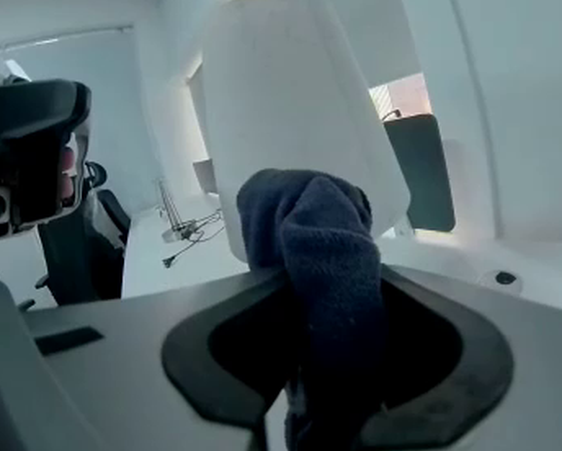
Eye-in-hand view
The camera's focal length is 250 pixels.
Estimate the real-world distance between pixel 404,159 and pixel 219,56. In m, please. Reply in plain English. As the crow flies, pixel 404,159 to pixel 219,56 is 0.403 m.
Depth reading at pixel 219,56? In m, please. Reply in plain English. The distance between the lens and pixel 219,56 is 0.144 m.
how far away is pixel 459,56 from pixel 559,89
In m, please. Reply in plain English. The distance of pixel 559,89 from pixel 459,56 is about 0.188 m.
